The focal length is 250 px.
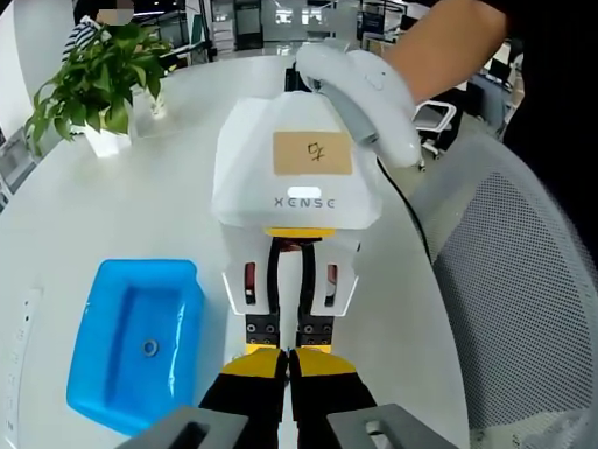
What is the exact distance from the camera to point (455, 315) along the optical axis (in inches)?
9.72

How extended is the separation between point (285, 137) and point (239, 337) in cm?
20.0

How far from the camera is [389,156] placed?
3.36 inches

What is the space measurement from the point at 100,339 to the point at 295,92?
10.86 inches

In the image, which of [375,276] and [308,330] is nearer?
[308,330]

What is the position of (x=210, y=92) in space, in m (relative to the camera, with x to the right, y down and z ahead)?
(-0.305, -0.471, 0.744)

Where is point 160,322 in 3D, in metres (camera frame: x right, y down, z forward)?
(-0.144, 0.101, 0.214)

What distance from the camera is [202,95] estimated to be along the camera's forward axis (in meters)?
0.732

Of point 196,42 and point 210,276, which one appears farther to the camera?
point 196,42

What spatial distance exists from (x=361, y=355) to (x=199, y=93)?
2.989 feet

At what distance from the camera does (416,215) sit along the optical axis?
34.0cm

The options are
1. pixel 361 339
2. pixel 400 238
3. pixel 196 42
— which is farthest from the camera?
pixel 196 42

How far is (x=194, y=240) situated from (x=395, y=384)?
0.281 meters

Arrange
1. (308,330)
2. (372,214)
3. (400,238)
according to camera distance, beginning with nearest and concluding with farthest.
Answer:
(372,214) → (308,330) → (400,238)

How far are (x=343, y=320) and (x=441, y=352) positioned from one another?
0.114 m

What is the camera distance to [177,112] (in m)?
0.624

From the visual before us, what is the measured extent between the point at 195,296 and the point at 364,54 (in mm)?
222

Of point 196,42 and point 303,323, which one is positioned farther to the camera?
point 196,42

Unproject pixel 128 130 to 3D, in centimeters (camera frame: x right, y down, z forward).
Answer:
(-39.6, -23.1, 45.0)

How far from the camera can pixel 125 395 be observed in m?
0.152

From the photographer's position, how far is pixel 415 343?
0.683 ft

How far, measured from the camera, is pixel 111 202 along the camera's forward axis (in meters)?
0.350

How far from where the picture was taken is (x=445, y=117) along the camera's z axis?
4.663 ft
